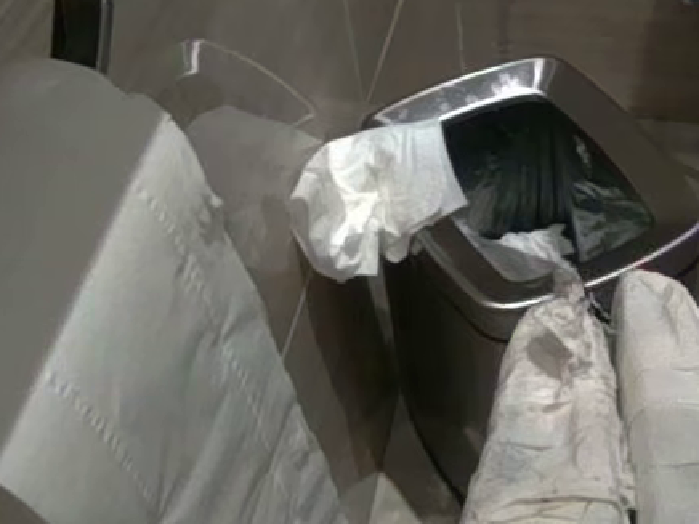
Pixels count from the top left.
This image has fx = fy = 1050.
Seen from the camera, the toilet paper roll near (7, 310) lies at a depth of 222 mm.
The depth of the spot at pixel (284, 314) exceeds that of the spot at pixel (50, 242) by 405 mm.
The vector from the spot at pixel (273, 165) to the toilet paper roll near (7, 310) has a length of 387 mm.
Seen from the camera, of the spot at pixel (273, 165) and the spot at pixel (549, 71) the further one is the spot at pixel (549, 71).
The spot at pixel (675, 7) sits 1037 mm from the camera.
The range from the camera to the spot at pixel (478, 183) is 792 mm.
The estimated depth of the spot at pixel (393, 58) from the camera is 861 mm.
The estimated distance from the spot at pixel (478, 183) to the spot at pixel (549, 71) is 99 mm.
